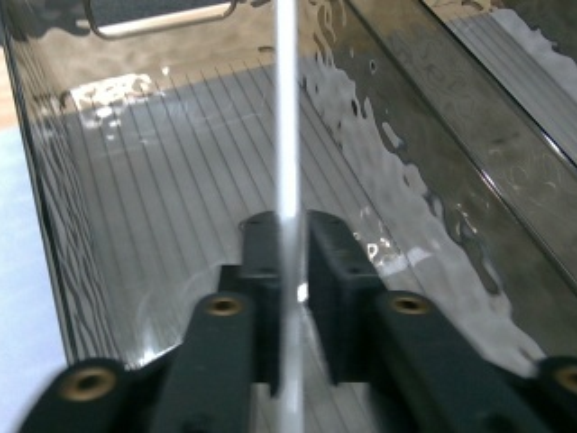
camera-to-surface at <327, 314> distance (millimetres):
80
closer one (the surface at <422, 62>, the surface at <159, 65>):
surface at <422, 62>
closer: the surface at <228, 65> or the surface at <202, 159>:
surface at <202, 159>
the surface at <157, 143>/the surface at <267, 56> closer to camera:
surface at <157, 143>
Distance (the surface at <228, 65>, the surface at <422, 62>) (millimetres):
124
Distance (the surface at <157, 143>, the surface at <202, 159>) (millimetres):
29
